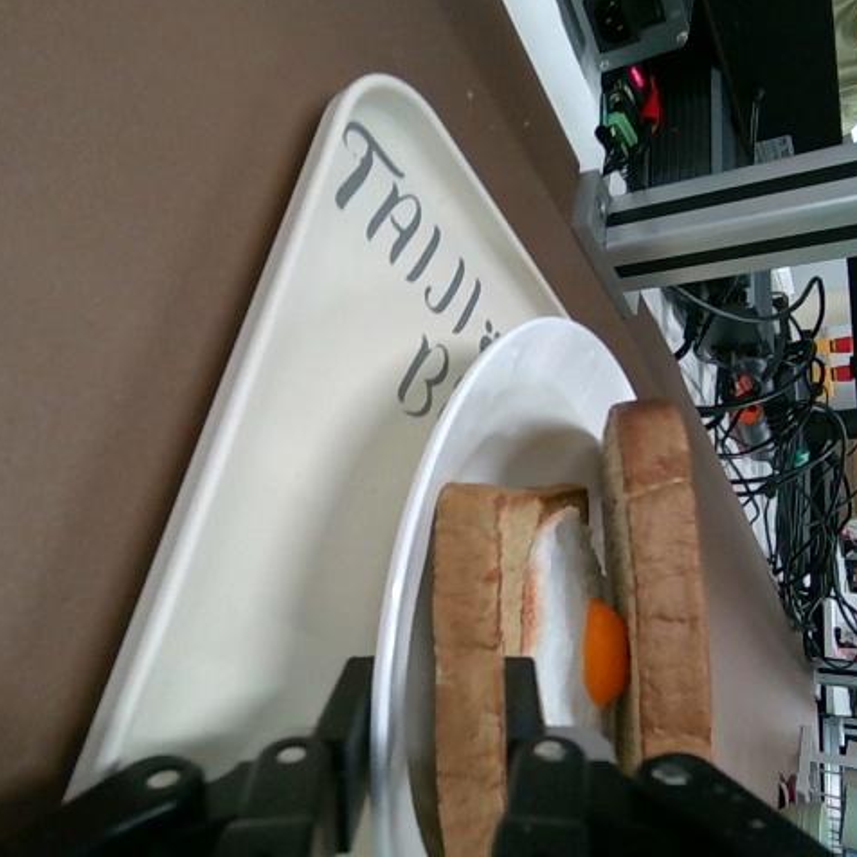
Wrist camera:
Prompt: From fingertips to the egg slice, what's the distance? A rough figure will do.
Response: 57 mm.

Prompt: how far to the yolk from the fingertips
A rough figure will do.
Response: 65 mm.

